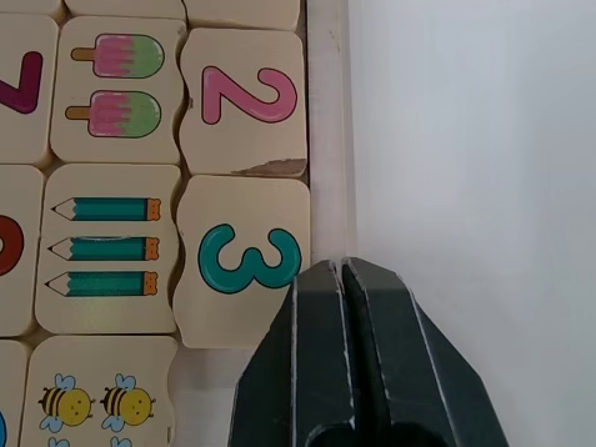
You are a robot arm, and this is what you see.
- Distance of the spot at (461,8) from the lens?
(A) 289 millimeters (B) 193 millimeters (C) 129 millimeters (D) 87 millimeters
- C
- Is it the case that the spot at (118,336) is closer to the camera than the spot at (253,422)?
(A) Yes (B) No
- B
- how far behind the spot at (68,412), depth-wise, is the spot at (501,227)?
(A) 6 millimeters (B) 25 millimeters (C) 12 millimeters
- B
